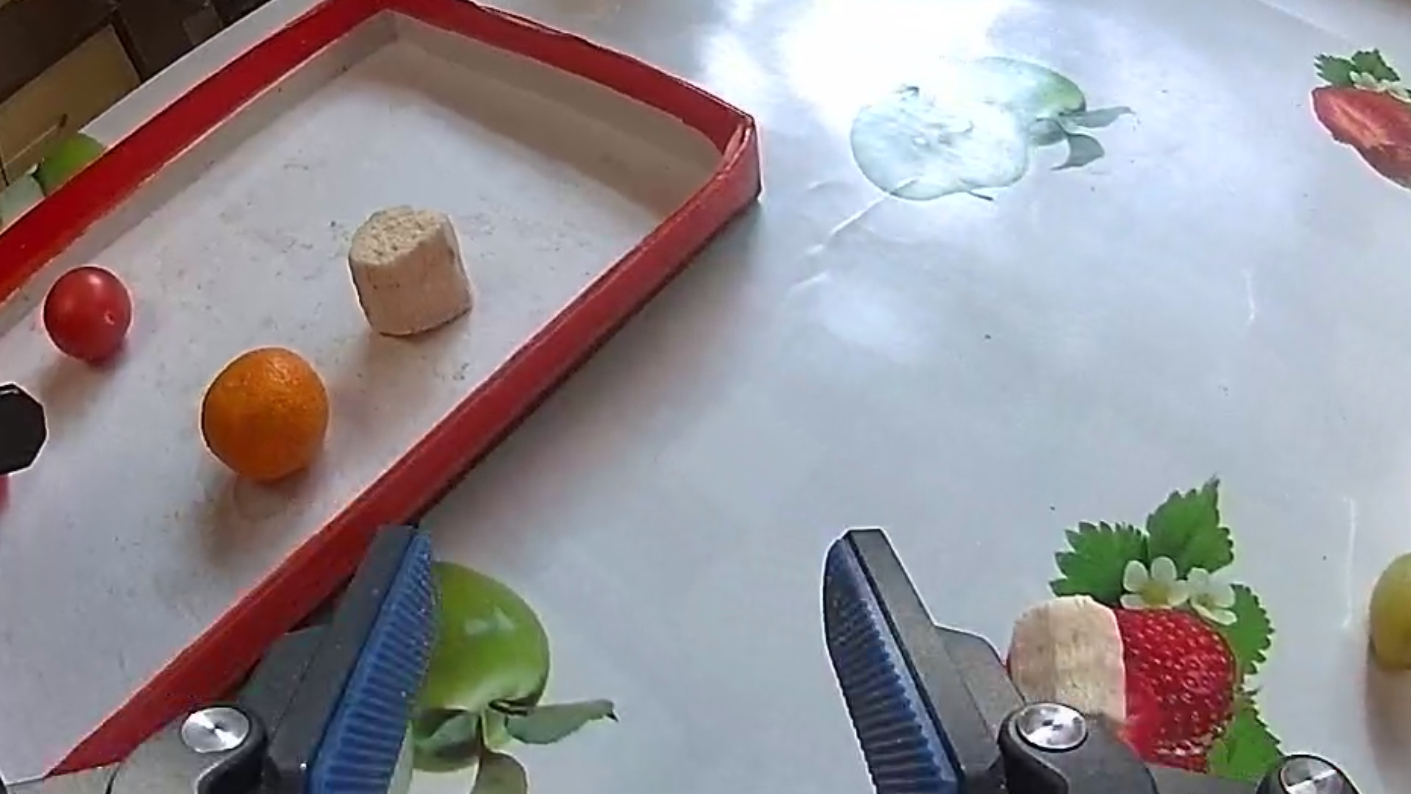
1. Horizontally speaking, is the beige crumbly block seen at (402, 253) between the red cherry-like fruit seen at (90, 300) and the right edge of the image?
yes
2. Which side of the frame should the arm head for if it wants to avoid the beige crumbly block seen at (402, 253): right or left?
right
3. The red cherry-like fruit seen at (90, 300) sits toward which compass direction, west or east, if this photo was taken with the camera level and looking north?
west
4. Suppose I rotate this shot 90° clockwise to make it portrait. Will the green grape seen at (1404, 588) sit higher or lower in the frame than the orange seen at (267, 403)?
lower
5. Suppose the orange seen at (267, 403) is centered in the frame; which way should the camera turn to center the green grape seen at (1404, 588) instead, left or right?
right
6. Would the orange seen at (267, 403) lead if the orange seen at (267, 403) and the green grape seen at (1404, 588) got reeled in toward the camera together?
no
